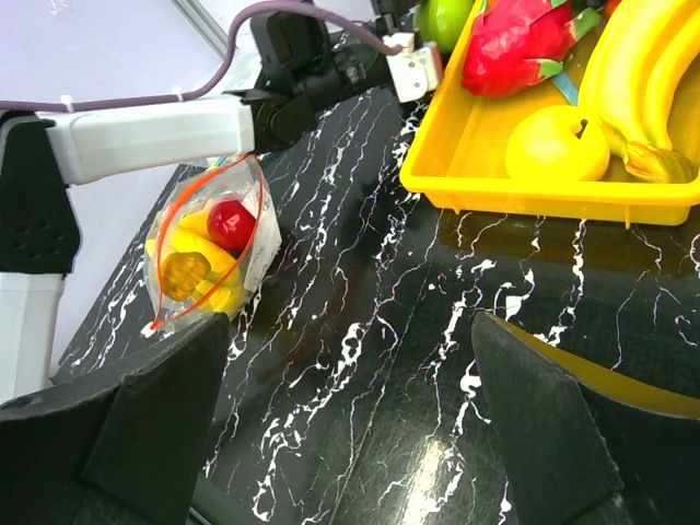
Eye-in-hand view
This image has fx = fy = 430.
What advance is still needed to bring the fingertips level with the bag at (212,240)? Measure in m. approx. 0.303 m
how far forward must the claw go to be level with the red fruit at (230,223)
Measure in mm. approx. 305 mm
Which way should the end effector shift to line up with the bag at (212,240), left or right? left
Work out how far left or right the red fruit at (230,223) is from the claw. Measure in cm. left: 15.2 cm
